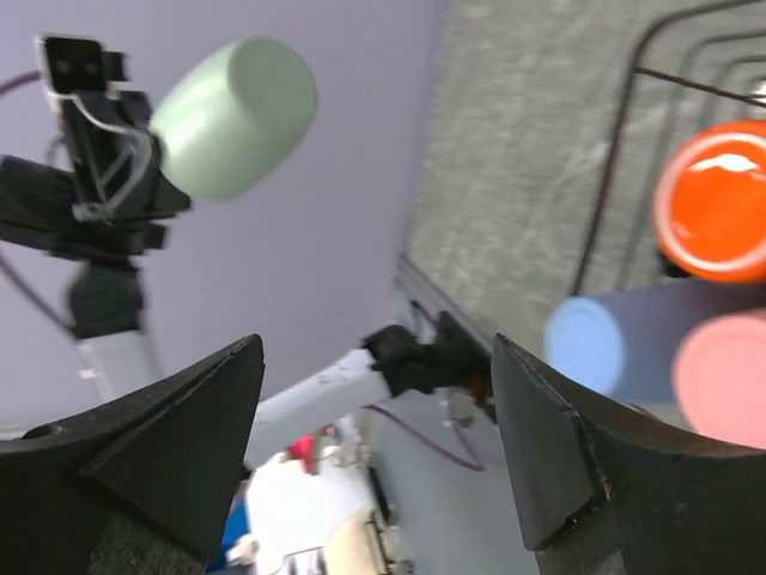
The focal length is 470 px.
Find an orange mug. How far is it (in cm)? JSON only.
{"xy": [709, 210], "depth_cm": 24.5}
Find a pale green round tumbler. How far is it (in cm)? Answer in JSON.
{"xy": [241, 110], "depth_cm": 24.1}
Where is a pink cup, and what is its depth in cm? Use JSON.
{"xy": [719, 370], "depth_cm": 19.8}
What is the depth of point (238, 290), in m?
0.809
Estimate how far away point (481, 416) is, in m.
0.647
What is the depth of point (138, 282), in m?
0.446
